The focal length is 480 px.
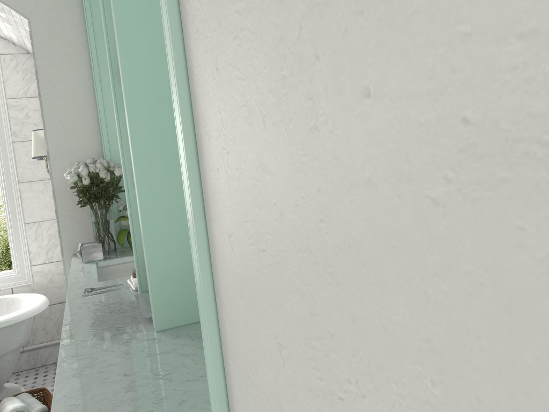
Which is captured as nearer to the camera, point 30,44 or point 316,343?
point 316,343

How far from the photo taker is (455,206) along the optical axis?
24 centimetres

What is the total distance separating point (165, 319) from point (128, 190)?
0.61 m

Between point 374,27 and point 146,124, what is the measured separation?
132 cm

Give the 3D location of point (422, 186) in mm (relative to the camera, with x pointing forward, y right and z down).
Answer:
(262, 81, 1)

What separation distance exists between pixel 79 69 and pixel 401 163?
11.2 feet

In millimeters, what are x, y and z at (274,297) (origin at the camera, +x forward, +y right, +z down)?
(507, 0, 119)

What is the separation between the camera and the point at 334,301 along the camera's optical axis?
378 mm

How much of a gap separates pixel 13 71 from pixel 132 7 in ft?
10.9

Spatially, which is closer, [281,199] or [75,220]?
[281,199]

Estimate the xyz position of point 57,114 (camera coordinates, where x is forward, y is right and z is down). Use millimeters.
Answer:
(3234, -1476, -486)

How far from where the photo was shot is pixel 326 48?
0.34m

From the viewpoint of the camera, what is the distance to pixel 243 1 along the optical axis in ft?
1.58

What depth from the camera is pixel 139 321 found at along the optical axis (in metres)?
1.66

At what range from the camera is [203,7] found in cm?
61

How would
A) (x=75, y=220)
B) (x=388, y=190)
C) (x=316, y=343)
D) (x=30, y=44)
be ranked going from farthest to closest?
1. (x=30, y=44)
2. (x=75, y=220)
3. (x=316, y=343)
4. (x=388, y=190)

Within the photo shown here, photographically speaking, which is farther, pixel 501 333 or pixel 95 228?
pixel 95 228

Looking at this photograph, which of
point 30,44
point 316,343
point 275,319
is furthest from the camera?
point 30,44

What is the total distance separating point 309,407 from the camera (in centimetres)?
46

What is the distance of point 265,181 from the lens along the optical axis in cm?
49

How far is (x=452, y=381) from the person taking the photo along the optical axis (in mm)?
260

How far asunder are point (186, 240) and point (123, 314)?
1.49 feet

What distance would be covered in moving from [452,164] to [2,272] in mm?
4759
